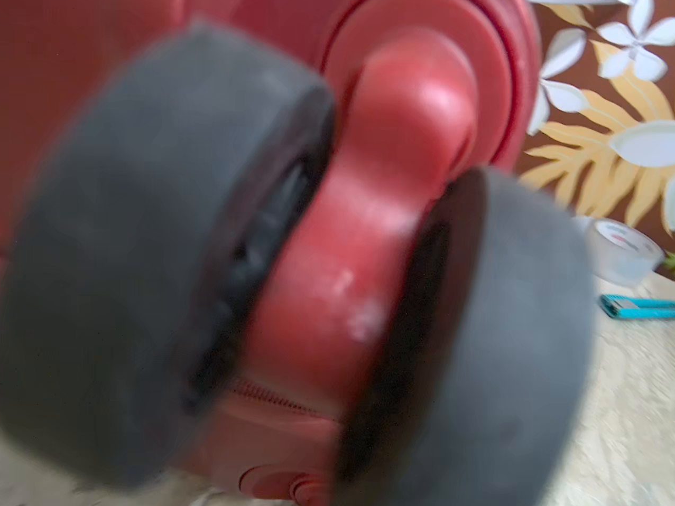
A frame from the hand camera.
### Find the depth of the surface at 148,499. Use a full sentence.
As far as I can tell, the surface at 148,499 is 8.0 inches from the camera.

### Quick one: depth of the surface at 643,356? Use a full sentence.
The distance from the camera to the surface at 643,356 is 13.3 inches.

### Taking depth into account, what's the distance between the surface at 643,356 and the surface at 611,236? Use a full sentence.
A string stretched from the surface at 643,356 to the surface at 611,236 would measure 6.7 inches.

### the depth at the surface at 611,236? Use a full sentence.
The surface at 611,236 appears at a camera distance of 17.5 inches.

### Work out how far the surface at 212,504 is from the surface at 633,30. Use a full sentence.
The surface at 212,504 and the surface at 633,30 sit about 26.7 inches from each other.

### If I'm looking through this camera, how far away is the surface at 616,197? Use a full sentence.
Along the camera's viewing axis, the surface at 616,197 is 20.9 inches out.

